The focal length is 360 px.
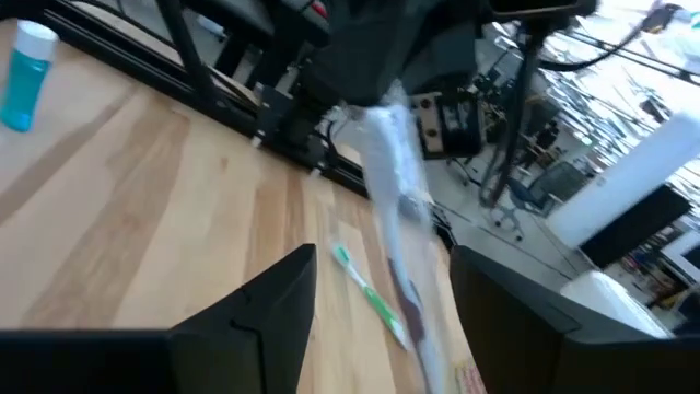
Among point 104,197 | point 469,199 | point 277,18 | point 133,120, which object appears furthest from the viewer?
point 469,199

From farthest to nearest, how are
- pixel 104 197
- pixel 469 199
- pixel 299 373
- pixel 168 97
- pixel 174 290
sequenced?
1. pixel 469 199
2. pixel 168 97
3. pixel 104 197
4. pixel 174 290
5. pixel 299 373

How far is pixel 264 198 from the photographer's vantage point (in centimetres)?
45.9

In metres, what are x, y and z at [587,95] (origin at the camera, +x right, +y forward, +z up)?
(3.246, 4.821, 1.399)

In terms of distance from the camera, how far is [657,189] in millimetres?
4888

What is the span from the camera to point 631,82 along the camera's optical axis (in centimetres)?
461.0

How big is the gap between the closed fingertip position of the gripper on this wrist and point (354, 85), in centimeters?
5.6

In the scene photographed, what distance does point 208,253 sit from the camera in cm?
34.1

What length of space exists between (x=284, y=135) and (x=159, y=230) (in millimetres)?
277

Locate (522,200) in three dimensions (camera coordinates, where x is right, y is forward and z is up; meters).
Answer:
(2.248, 4.632, -0.032)

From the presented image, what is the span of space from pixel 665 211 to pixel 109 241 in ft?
20.94

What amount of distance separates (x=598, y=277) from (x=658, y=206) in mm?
6086

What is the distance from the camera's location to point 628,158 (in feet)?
15.69

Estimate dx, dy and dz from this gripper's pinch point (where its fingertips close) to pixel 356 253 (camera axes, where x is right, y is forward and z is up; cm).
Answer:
(-0.2, 38.7, -5.8)

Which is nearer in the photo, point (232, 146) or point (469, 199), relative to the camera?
point (232, 146)

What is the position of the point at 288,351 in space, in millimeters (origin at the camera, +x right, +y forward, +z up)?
(-13, 77, -33)

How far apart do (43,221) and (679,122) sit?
20.250 feet

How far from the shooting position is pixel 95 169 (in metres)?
0.33

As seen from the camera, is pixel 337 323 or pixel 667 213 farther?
pixel 667 213

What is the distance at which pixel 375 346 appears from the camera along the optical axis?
387mm

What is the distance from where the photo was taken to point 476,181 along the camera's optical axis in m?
5.19

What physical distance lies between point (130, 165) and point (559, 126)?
18.792 feet

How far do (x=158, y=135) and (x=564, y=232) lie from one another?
235.59 inches

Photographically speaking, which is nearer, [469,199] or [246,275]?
[246,275]

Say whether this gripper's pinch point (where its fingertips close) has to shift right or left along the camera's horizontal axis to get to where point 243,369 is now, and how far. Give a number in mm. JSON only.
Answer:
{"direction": "left", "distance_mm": 27}

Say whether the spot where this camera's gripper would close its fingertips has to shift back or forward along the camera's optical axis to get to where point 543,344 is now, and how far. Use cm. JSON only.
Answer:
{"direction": "back", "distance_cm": 4.7}

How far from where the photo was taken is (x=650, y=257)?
4.84m
